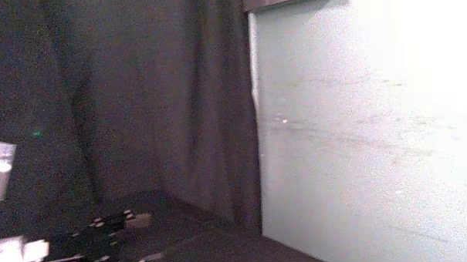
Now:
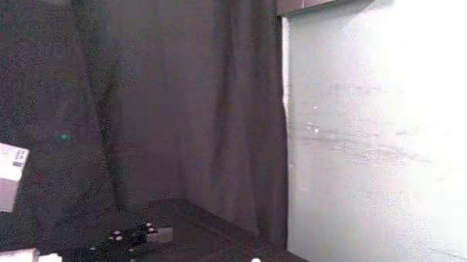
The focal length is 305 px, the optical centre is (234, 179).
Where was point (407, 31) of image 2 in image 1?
[361, 28]
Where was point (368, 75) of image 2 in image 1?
[329, 68]
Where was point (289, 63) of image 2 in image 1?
[257, 57]
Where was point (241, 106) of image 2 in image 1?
[213, 99]
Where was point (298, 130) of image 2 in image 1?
[267, 121]
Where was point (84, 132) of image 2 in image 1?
[60, 128]
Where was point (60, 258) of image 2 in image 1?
[47, 243]
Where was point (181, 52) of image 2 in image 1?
[152, 47]
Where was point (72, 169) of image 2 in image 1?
[50, 165]
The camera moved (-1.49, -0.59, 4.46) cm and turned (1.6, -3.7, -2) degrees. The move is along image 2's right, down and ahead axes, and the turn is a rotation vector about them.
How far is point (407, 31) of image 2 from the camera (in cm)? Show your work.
Match in image 1: (361, 28)
Lens distortion: small
Without the rotation = (361, 28) rotated by (-1.6, 3.7, 2) degrees = (388, 39)
Shift in x = 388 - 407 = -19 px
Pixels from centre = 388 - 234 = 154 px
Depth = (focal length · move right - pixels from centre · move ahead) / shift = (305 · (-1.49) - 154 · 4.46) / (-19) = (-454.45 - 686.84) / (-19) = -1141.29 / (-19) = 60.1 cm
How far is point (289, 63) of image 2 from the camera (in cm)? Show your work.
Match in image 1: (257, 57)
Lens distortion: small
Without the rotation = (257, 57) rotated by (-1.6, 3.7, 2) degrees = (281, 67)
Shift in x = 281 - 289 = -8 px, too small to triangulate
Depth by eye ≈ 83.0 cm
